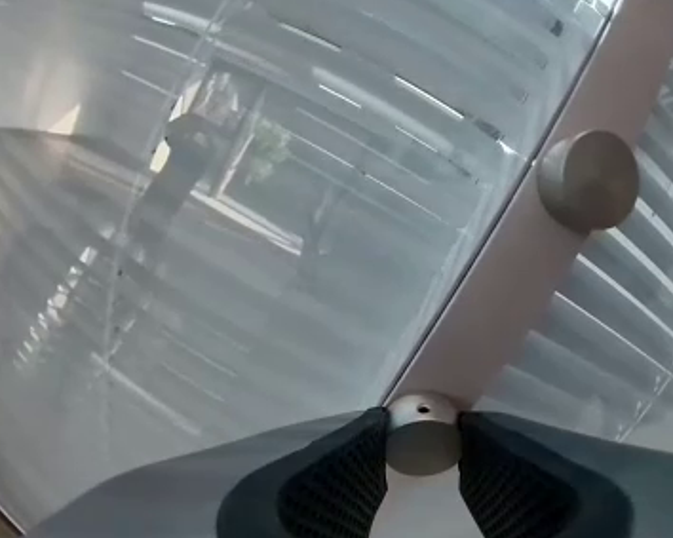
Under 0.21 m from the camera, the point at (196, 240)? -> yep
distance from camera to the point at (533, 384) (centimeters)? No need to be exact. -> 13 cm
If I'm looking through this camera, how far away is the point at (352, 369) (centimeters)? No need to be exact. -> 13 cm
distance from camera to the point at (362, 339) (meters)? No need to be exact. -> 0.13 m
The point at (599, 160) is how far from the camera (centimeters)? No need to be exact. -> 6 cm
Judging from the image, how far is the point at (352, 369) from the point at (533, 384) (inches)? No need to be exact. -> 4 in
